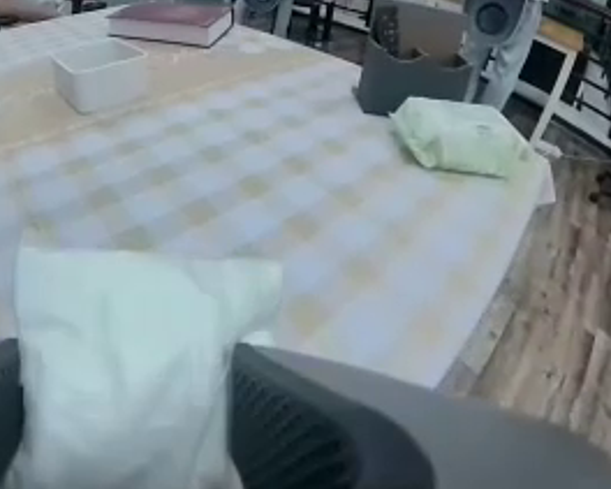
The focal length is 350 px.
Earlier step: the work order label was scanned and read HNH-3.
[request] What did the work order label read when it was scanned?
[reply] HNH-3
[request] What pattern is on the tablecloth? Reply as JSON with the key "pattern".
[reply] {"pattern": "checkered"}
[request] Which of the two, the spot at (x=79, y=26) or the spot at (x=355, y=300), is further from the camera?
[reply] The spot at (x=79, y=26)
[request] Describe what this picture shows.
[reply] A gripper holds a pale, soft package over a table that also has a similar pale green pack, a grey organizer, a white container and a dark red book on it.
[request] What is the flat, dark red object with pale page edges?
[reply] A book
